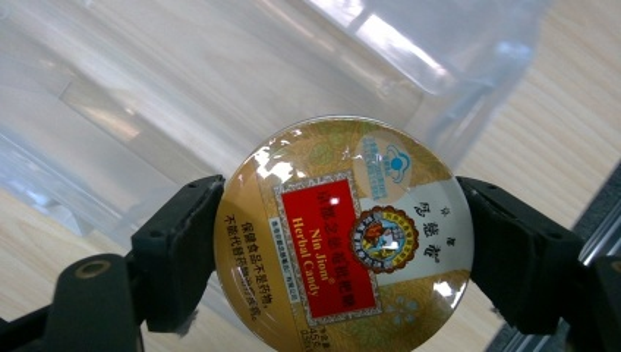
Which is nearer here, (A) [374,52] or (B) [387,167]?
(B) [387,167]

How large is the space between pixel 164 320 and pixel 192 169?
0.179 m

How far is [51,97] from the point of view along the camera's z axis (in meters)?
0.227

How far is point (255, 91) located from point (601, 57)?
26.2 cm

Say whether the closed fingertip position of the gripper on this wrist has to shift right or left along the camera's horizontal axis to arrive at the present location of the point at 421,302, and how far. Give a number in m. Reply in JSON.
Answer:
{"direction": "right", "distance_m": 0.018}

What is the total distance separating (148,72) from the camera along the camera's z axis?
0.749 feet

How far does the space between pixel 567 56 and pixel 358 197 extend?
265 mm

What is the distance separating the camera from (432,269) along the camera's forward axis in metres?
0.075

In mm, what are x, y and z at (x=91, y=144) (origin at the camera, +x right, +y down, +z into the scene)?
(-158, -23, 229)

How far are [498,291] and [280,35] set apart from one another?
0.213 metres

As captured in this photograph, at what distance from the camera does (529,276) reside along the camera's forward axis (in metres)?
0.064

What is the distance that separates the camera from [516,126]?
240 mm

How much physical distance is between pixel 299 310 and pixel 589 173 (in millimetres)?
276

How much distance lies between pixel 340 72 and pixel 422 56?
0.063 metres

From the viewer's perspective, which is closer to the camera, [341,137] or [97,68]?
[341,137]

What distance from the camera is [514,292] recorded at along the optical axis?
68mm

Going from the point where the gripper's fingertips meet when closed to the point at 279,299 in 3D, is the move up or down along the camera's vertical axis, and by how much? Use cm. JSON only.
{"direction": "down", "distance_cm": 2.3}

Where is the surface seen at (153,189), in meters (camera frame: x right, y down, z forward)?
(-0.115, 0.010, 0.232)

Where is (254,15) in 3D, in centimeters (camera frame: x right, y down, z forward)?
(-4.0, -11.6, 23.0)

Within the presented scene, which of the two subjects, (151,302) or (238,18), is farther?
(238,18)

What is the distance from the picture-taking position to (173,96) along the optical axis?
230mm

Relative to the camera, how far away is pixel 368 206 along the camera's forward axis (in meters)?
0.074

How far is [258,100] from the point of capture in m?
0.232

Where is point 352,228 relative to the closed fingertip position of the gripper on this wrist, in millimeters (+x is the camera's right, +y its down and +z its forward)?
(1, 6, -38)

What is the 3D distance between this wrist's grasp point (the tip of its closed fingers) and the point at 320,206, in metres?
0.039
